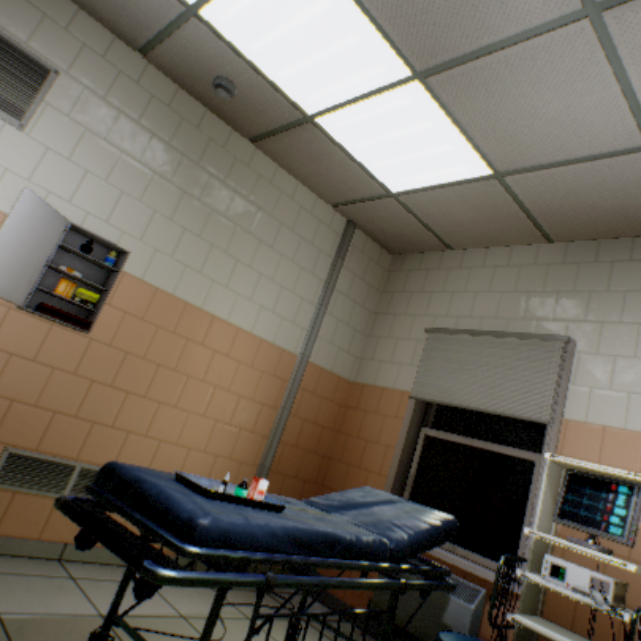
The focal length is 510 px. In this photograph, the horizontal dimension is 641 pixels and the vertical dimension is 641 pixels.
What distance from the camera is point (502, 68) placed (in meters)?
2.58

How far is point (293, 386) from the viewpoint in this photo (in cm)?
459

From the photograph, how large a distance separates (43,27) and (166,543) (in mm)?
3221

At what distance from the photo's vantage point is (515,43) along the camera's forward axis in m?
2.42

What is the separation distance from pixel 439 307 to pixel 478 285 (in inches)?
17.0

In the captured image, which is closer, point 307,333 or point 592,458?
point 592,458

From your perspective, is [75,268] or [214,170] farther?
[214,170]

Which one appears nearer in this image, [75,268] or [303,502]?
[303,502]

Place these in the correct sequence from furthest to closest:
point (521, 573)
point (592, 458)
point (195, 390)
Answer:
1. point (195, 390)
2. point (592, 458)
3. point (521, 573)

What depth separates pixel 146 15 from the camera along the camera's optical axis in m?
3.21

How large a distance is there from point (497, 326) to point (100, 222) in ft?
10.2

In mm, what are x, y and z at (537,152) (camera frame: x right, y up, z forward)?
(1405, 1087, 3099)

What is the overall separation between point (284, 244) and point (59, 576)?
9.23ft

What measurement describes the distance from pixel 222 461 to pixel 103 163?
7.87 feet

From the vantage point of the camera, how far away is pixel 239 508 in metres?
2.18

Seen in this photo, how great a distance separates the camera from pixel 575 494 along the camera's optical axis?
9.03 feet

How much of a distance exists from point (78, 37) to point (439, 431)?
155 inches

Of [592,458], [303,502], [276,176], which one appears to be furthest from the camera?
[276,176]

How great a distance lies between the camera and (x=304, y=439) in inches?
188

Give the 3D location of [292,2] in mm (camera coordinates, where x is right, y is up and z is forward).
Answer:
(-147, 1738, 2687)

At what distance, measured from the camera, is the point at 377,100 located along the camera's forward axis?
3.18 meters

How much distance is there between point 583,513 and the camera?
105 inches

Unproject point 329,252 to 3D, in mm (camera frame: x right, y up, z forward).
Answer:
(110, 670, 4866)
